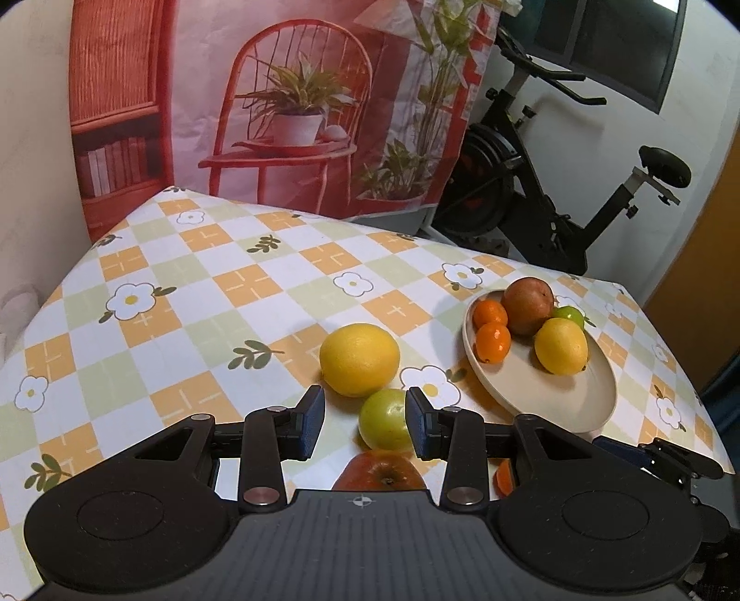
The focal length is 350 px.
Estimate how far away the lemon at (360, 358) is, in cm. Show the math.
Real size ≈ 6.0 cm
Edges: (321, 369), (399, 349)
Size in the image = sqrt((399 - 321)^2 + (369 - 349)^2) = 81 px
Depth = focal length * real size / size in the image = 350 * 6.0 / 81 = 25.9 cm
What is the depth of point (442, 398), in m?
0.284
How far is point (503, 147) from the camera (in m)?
1.132
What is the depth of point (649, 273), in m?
1.061
